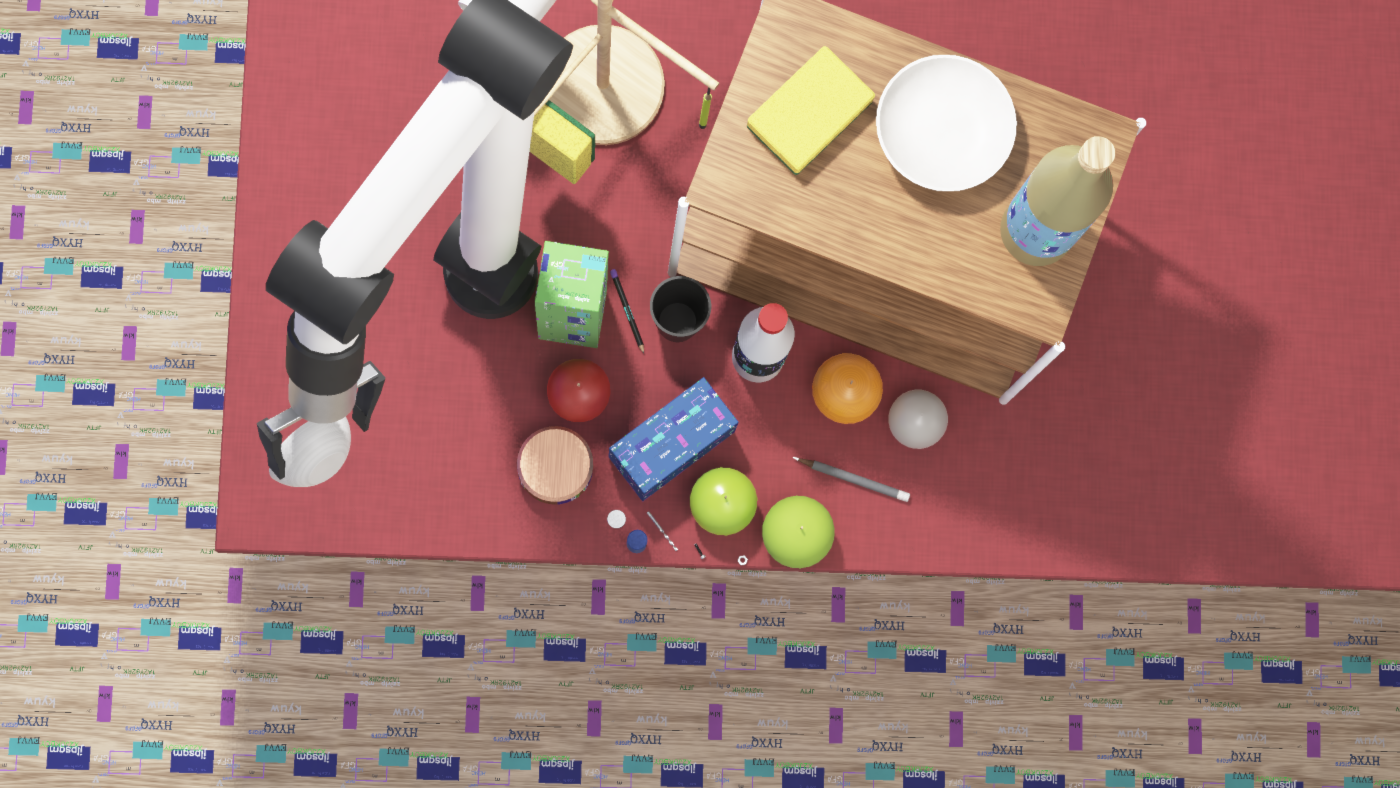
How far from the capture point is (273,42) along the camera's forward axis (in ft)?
9.294

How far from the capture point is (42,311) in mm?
3525

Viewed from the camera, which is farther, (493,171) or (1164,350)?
(1164,350)

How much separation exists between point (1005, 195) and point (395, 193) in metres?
0.655

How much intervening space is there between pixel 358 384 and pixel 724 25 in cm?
69.4

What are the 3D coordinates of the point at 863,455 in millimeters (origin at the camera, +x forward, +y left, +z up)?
(2786, -186, -70)

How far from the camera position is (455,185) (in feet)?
9.236

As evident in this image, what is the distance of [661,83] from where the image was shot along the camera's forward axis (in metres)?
2.832

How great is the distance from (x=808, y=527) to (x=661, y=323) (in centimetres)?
29.7

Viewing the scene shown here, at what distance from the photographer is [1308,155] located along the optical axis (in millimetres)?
2868

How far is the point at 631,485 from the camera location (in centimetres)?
275.3

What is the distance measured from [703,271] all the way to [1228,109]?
64.8 centimetres

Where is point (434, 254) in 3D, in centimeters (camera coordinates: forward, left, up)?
(267.5, 28.9, 15.2)

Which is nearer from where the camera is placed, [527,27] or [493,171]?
[527,27]

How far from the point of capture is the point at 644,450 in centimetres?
269.8

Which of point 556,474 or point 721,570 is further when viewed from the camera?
point 721,570

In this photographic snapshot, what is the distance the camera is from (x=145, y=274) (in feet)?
11.615
